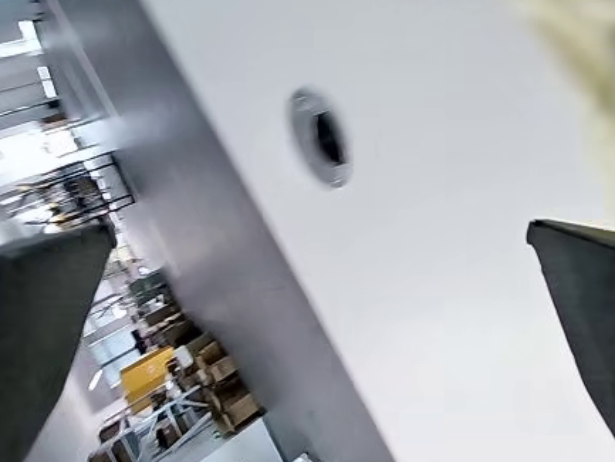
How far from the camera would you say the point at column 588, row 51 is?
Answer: 0.107 m.
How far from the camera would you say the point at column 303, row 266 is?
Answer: 0.383 m.
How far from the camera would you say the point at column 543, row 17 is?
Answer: 0.114 m.
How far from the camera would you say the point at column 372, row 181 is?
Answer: 0.232 m.
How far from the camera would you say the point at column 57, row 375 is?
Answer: 0.081 m.
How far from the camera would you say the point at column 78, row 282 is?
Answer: 0.089 m.
